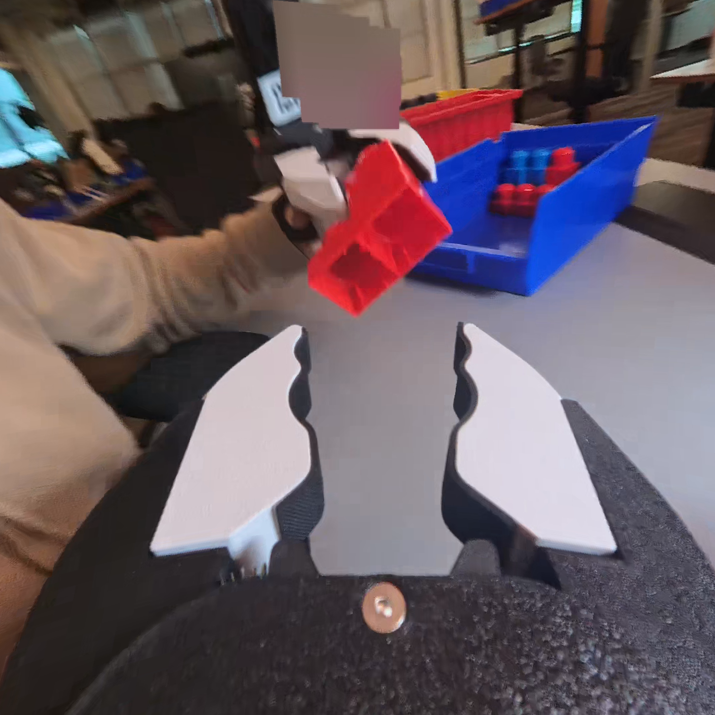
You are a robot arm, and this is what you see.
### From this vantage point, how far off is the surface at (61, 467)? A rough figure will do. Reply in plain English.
From where the picture was taken, the surface at (61, 467) is about 0.28m away.

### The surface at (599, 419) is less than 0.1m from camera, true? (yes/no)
No.

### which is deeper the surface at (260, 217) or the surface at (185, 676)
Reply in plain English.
Between the surface at (185, 676) and the surface at (260, 217), the one that lies farther from the camera is the surface at (260, 217).

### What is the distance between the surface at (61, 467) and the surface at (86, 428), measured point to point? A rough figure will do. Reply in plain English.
The segment joining the surface at (61, 467) and the surface at (86, 428) has a length of 0.04m.

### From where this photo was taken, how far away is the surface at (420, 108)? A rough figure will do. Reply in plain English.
Judging by eye, the surface at (420, 108) is 0.93m from the camera.

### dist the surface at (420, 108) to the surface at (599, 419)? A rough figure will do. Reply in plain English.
The 3D distance between the surface at (420, 108) and the surface at (599, 419) comes to 0.98m.

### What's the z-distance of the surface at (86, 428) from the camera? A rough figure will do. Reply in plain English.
The camera is separated from the surface at (86, 428) by 0.31m.

